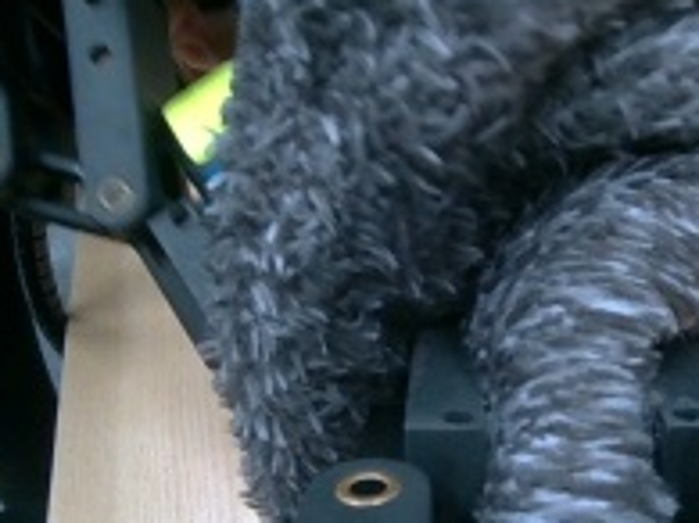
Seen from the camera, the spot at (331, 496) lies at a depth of 67 mm.
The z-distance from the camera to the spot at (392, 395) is 87 mm.
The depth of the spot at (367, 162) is 79 mm.
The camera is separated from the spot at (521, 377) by 75 mm.
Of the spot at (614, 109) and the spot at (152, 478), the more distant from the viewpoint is the spot at (152, 478).
